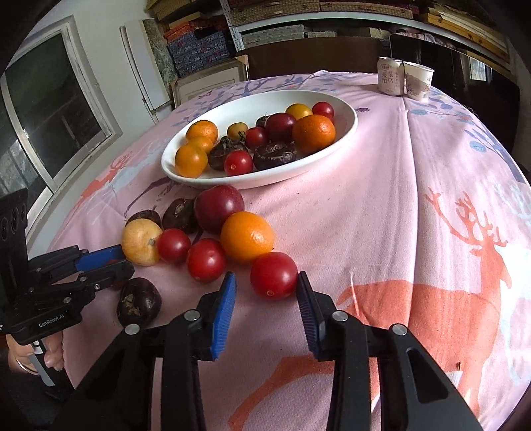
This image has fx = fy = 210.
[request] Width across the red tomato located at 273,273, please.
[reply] Approximately 3 centimetres.
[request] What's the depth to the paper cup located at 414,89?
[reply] That's 28 centimetres.
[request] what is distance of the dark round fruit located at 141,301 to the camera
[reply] Roughly 12 centimetres.
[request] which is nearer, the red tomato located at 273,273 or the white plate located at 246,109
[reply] That's the red tomato.
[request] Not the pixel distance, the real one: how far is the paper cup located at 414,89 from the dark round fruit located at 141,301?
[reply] The distance is about 56 centimetres.
